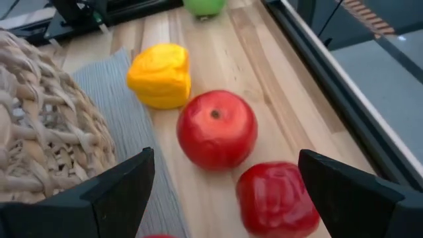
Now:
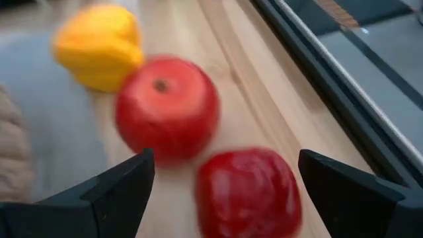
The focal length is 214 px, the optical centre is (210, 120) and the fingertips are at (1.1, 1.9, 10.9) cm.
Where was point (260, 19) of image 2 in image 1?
[287, 43]
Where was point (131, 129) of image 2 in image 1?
[193, 146]
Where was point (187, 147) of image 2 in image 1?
[231, 160]
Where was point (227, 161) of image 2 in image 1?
[263, 171]
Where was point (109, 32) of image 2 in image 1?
[169, 66]
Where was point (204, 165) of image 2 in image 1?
[245, 174]
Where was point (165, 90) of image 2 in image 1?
[218, 117]
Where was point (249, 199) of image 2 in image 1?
[281, 200]
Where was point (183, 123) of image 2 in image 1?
[230, 142]
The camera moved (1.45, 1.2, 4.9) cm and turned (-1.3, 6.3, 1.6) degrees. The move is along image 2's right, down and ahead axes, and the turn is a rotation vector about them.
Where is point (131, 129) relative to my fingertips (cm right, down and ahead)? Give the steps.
Same point in image 1: (193, 146)
Lens distortion: small
With the camera's turn undone = (193, 146) rotated by (1.3, -6.3, -1.6) degrees = (170, 142)
Shift in x = 170 - 131 = 39 px
Pixels from centre = 170 - 210 = -40 px
Depth = (focal length × move right - pixels from centre × move ahead) / shift = (214 × 1.45 - (-40) × 4.9) / 39 = (310.3 - (-196)) / 39 = 506.3 / 39 = 13.0 cm
Right of the camera = (x - centre x) × depth / focal length = (131 - 210) × 13.0 / 214 = -4.8 cm
Down from the camera = (y - centre y) × depth / focal length = (129 - 120) × 13.0 / 214 = 0.5 cm
Offset = (right, down, depth) - fingertips = (-4.8, 0.5, 13.0) - (1.1, 1.9, 10.9) = (-5.9, -1.4, 2.1) cm
Between the fingers? no
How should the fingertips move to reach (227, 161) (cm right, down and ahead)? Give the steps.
Same point in image 1: (263, 171)
Lens distortion: small
With the camera's turn undone = (263, 171) rotated by (1.3, -6.3, -1.6) degrees = (240, 164)
Shift in x = 240 - 227 = 13 px
Pixels from centre = 240 - 210 = 30 px
Depth = (focal length × move right - pixels from centre × move ahead) / shift = (214 × 1.45 - 30 × 4.9) / 13 = (310.3 - 147) / 13 = 163.3 / 13 = 12.6 cm
Right of the camera = (x - centre x) × depth / focal length = (227 - 210) × 12.6 / 214 = 1.0 cm
Down from the camera = (y - centre y) × depth / focal length = (161 - 120) × 12.6 / 214 = 2.4 cm
Offset = (right, down, depth) - fingertips = (1.0, 2.4, 12.6) - (1.1, 1.9, 10.9) = (-0.1, 0.5, 1.7) cm
Between the fingers? maybe
